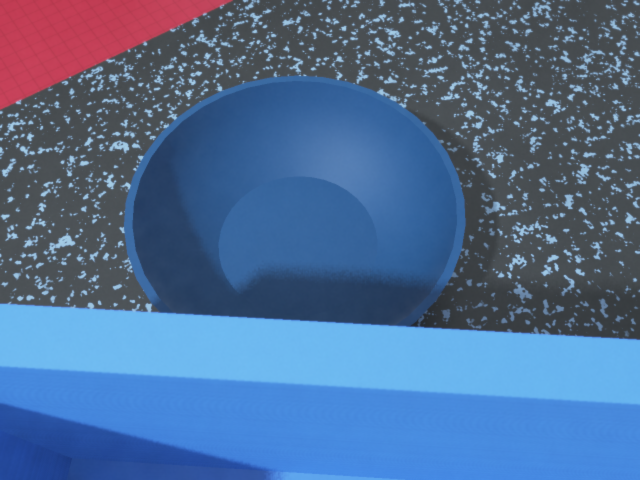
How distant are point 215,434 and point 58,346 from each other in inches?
2.18

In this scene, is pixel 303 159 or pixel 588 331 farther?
pixel 303 159

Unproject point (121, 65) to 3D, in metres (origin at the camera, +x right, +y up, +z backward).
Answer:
(-0.101, 0.089, -0.292)

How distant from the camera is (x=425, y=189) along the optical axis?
0.228 metres

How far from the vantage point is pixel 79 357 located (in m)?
0.095

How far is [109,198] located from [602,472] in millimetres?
212

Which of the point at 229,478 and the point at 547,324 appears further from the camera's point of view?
the point at 547,324

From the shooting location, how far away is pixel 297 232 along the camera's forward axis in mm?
240

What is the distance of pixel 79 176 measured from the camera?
0.259 m

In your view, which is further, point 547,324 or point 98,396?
point 547,324

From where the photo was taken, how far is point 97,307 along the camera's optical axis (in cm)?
22.8

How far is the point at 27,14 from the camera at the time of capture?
1257mm

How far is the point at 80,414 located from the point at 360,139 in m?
0.160

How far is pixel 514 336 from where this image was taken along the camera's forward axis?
97 mm

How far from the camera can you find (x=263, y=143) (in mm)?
250

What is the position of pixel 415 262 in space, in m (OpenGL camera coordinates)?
(0.037, -0.009, -0.219)

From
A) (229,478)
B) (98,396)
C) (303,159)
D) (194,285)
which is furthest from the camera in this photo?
(303,159)

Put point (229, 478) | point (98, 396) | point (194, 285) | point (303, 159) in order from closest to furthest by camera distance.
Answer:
point (98, 396), point (229, 478), point (194, 285), point (303, 159)

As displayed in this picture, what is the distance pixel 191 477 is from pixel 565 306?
155 millimetres

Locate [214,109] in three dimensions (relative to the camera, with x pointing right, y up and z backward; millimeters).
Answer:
(-43, 54, -235)

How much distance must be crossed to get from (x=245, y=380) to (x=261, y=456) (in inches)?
3.31

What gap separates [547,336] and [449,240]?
0.110m

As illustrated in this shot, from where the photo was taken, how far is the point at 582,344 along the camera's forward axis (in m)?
0.096
